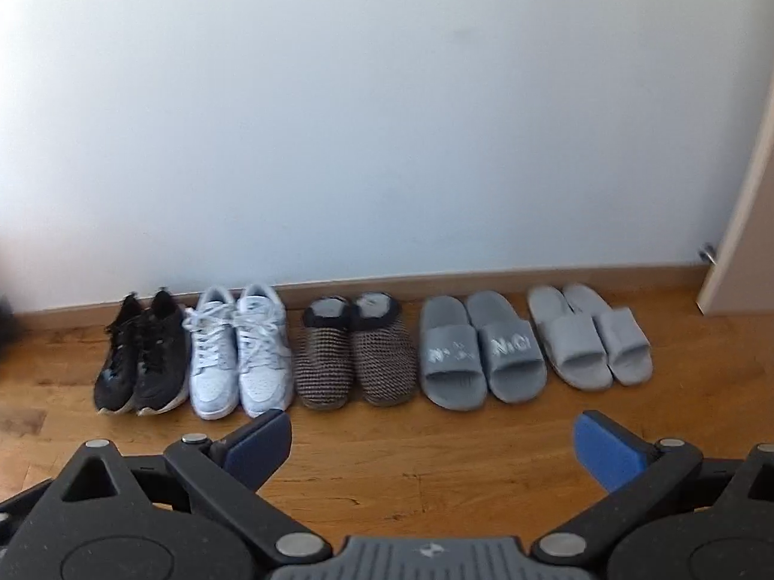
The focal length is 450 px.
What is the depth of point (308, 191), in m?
0.746
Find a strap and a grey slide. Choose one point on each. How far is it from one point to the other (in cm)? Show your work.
Strap: at (447, 348), depth ≈ 71.7 cm
Grey slide: at (514, 361), depth ≈ 70.9 cm
Difference in the image plane ≈ 11.0 cm
Depth difference = 71.7 − 70.9 = 0.8 cm
Distance = √(difference in the image plane² + depth difference²) = √(11.0² + 0.8²) = 11.0 cm
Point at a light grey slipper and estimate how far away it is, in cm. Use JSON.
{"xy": [574, 348], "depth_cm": 73.1}
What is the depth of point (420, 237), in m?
0.831
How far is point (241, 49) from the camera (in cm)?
56.2
